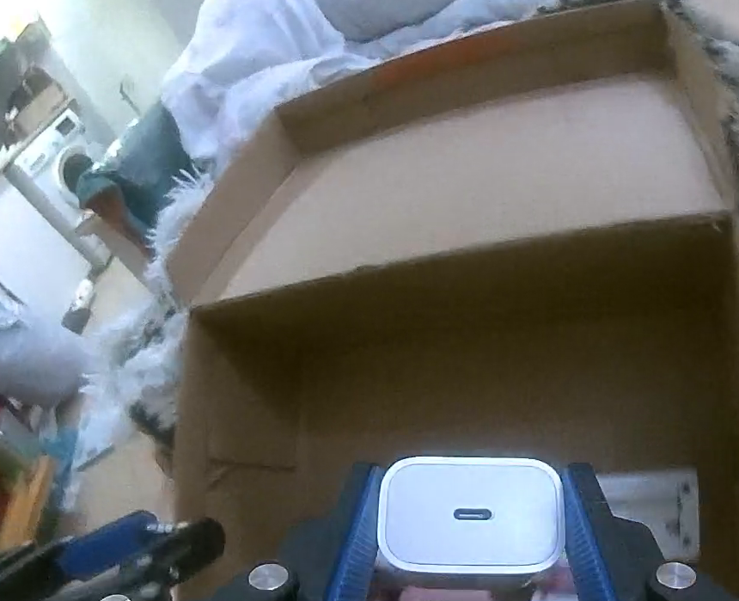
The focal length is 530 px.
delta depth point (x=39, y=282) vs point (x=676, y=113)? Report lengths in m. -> 2.165 m.
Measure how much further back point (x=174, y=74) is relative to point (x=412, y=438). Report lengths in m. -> It's 0.338 m deeper.
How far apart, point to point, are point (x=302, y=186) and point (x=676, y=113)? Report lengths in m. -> Just about 0.241 m.
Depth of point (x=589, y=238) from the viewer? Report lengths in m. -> That's 0.190 m.
